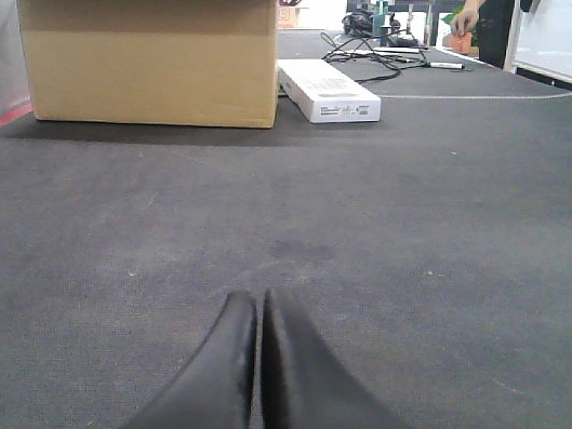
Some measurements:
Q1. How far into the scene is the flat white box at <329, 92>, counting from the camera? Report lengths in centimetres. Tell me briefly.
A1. Maybe 109.5 cm.

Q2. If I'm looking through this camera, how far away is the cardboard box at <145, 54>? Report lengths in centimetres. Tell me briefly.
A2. Looks like 93.6 cm.

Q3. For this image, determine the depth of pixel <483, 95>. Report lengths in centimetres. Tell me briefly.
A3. 132.5 cm or so.

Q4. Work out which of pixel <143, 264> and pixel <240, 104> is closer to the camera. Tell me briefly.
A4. Pixel <143, 264> is in front.

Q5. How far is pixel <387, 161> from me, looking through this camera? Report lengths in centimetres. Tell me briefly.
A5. Looks like 83.3 cm.

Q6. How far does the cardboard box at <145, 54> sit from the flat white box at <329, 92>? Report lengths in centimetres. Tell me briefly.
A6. It's about 37.6 cm.

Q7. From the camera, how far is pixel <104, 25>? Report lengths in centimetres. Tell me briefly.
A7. The camera is 91.4 cm from pixel <104, 25>.

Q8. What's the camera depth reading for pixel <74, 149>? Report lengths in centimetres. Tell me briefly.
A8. 84.5 cm.

